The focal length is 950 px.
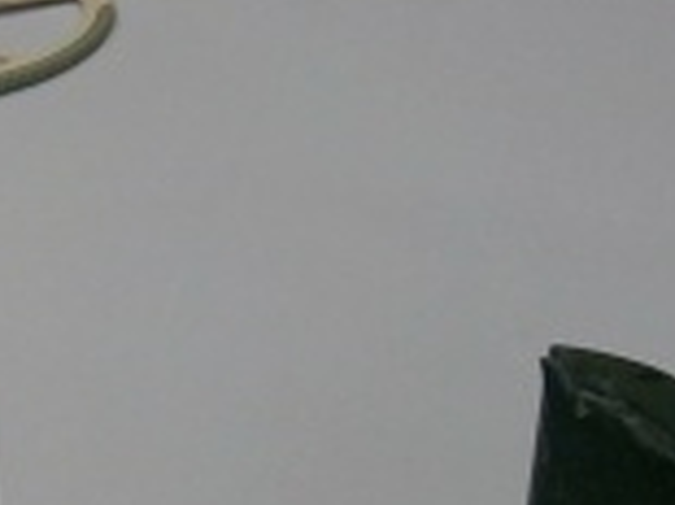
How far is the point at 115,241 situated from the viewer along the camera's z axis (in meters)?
0.27

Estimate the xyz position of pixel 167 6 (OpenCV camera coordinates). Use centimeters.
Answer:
(-6.9, -9.8, 38.6)

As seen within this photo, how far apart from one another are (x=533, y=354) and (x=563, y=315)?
18mm

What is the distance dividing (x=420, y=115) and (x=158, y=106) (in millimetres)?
88

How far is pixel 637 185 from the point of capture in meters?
0.31

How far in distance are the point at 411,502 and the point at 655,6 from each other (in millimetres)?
276

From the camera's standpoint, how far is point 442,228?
28.3 centimetres

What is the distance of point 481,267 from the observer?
270 millimetres

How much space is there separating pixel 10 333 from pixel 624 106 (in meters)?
0.22

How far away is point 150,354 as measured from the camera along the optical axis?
23.1cm

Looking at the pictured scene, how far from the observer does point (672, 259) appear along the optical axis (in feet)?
0.92

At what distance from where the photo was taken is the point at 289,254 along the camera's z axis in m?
0.27

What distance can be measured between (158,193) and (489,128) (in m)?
0.11

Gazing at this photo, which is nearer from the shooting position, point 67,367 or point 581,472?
point 581,472

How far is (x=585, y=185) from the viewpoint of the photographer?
1.004ft

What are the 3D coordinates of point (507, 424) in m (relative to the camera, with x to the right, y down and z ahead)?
(0.038, 0.040, 0.224)

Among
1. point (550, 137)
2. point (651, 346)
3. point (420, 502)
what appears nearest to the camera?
point (420, 502)

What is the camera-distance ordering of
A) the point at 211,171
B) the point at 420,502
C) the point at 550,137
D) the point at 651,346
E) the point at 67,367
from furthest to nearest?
the point at 550,137
the point at 211,171
the point at 651,346
the point at 67,367
the point at 420,502

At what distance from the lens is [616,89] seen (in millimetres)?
355

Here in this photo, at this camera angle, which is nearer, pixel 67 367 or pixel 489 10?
pixel 67 367

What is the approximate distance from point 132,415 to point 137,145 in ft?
0.39

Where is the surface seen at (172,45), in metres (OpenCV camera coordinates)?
(-0.063, -0.077, 0.360)

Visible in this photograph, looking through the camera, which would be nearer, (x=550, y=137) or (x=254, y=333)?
(x=254, y=333)
